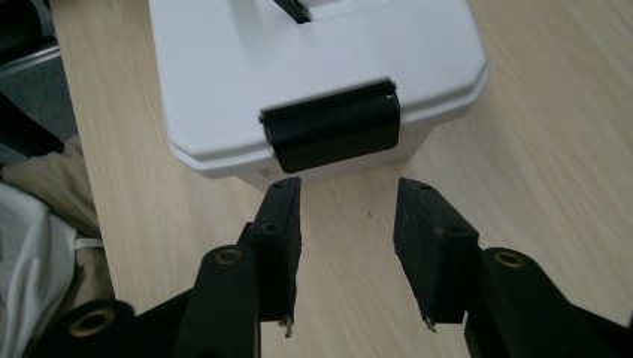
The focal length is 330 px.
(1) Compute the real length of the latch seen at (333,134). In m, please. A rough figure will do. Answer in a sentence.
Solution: The length of the latch seen at (333,134) is about 0.07 m.
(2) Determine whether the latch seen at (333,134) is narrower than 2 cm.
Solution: No.
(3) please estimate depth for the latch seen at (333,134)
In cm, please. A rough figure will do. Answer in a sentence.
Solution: In camera coordinates, the latch seen at (333,134) has a depth of 17 cm.
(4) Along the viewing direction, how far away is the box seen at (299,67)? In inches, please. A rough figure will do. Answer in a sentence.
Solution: In this image, the depth of the box seen at (299,67) is roughly 7 in.
